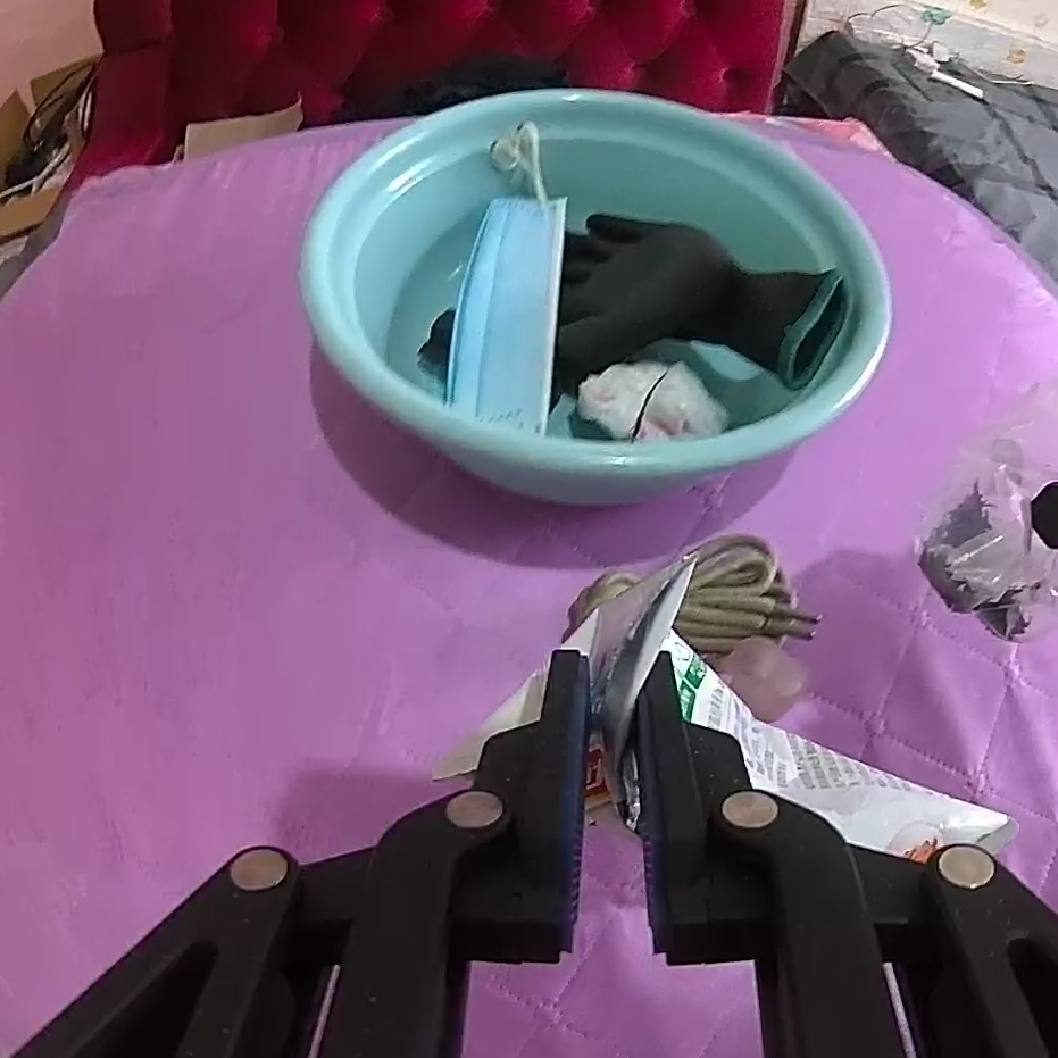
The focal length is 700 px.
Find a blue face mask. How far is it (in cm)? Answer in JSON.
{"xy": [499, 377], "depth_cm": 31.3}
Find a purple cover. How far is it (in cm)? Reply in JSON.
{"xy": [196, 613], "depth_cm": 27.8}
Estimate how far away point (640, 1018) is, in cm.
21.4
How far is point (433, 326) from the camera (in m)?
0.346
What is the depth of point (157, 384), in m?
0.337
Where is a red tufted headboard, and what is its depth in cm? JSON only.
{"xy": [322, 2], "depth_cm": 86.9}
